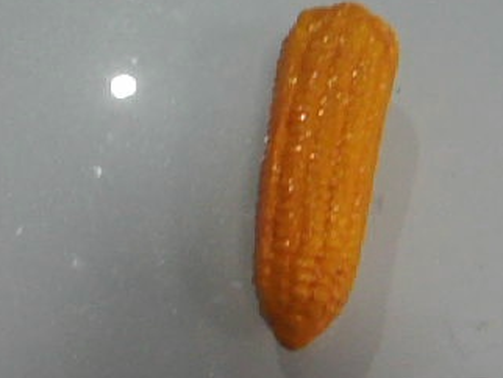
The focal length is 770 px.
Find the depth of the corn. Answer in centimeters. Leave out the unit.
28.4

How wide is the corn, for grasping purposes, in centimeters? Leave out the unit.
4.0

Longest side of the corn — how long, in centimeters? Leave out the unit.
13.2

